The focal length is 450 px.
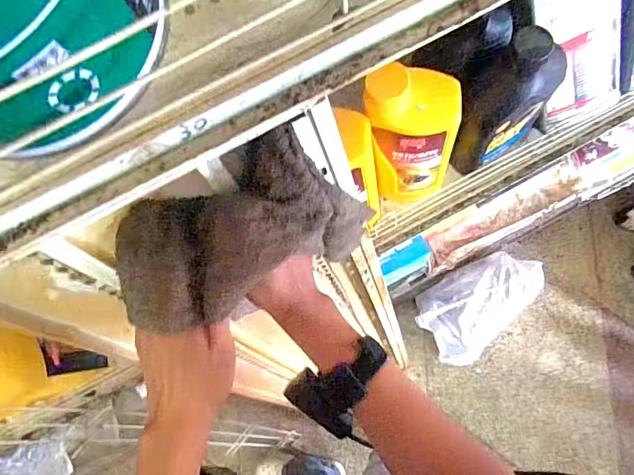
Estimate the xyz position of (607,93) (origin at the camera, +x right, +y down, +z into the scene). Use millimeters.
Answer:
(381, -189, 583)

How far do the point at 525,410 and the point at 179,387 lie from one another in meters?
1.32

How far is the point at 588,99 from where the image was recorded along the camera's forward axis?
0.58 meters

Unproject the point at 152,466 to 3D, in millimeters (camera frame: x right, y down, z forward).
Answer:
(-127, 178, 351)

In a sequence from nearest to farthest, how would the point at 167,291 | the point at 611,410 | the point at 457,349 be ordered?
1. the point at 167,291
2. the point at 457,349
3. the point at 611,410

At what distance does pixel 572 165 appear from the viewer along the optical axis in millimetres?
1264

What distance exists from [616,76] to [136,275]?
0.61 meters

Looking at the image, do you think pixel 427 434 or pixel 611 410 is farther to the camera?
pixel 611 410

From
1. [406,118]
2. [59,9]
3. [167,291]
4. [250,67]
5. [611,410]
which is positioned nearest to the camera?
[59,9]

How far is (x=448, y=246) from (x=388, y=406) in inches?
37.20

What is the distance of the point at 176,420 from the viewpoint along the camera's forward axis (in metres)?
0.36

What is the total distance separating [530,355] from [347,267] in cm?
103.9

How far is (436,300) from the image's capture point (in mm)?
1177

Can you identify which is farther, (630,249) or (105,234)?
(630,249)

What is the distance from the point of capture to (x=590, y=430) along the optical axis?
133.3 centimetres

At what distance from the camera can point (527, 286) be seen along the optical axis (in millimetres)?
1166

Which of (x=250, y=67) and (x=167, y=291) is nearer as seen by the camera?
(x=250, y=67)

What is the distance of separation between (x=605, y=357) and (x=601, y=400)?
13.3 cm

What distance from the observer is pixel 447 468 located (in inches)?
14.07

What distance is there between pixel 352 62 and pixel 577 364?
144.8 cm

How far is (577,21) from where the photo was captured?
52.9 cm

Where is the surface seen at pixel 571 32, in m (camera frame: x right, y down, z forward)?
(0.302, -0.242, 0.531)

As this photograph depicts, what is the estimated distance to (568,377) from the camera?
4.441 feet
